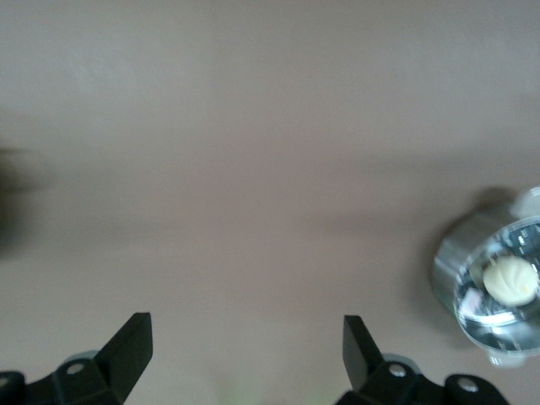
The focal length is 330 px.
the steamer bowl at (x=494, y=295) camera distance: 22.1 inches.
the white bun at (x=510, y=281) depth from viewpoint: 21.2 inches.
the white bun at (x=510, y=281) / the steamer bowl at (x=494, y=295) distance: 1.6 inches.
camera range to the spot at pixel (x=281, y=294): 23.3 inches.
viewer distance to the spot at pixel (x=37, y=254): 22.3 inches.
